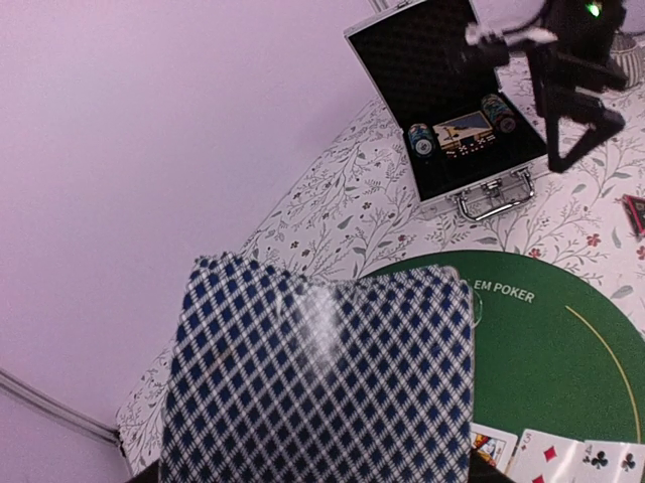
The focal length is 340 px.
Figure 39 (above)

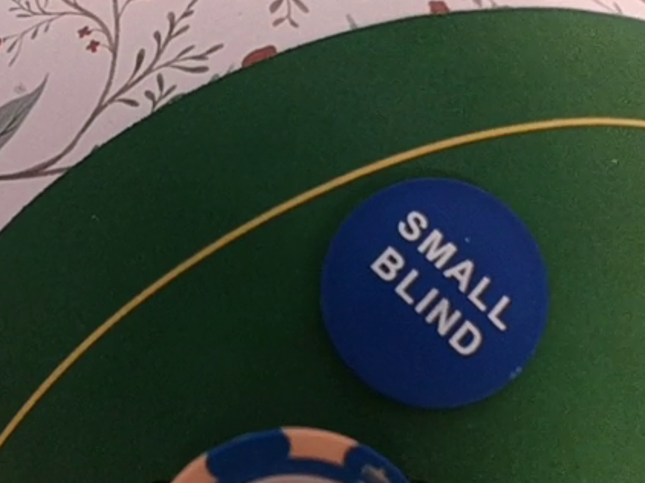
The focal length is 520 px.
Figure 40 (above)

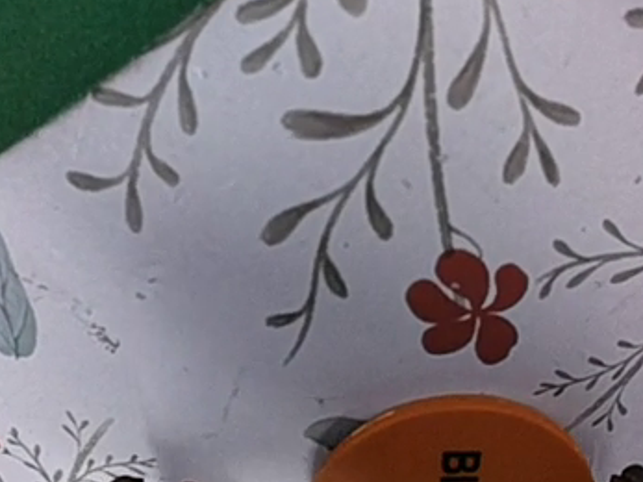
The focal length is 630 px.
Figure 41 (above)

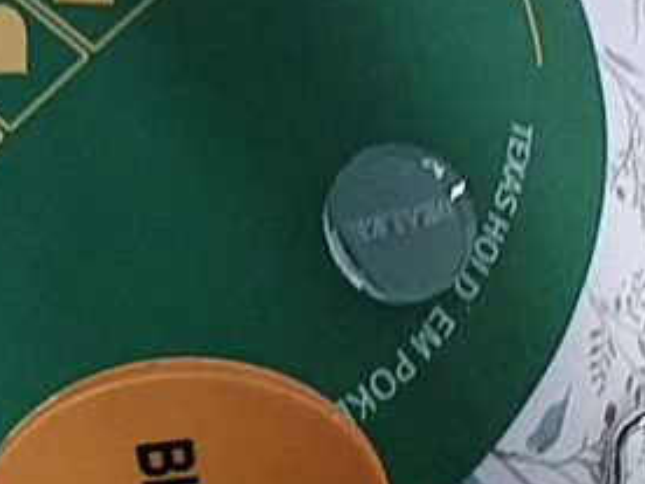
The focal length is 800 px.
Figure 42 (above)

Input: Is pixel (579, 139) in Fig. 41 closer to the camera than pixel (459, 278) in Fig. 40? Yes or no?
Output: Yes
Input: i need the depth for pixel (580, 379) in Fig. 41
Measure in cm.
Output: 9.0 centimeters
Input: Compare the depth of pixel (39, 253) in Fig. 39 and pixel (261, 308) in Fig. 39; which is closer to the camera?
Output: Pixel (261, 308) in Fig. 39
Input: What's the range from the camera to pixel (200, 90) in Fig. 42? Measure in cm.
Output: 29.1 centimeters
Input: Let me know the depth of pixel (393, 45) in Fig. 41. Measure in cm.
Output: 7.2 centimeters
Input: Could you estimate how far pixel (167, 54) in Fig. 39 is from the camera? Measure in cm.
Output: 51.5 centimeters
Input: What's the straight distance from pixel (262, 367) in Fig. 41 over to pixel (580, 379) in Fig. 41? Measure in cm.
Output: 4.8 centimeters
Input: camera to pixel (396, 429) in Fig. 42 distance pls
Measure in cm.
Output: 28.1 centimeters
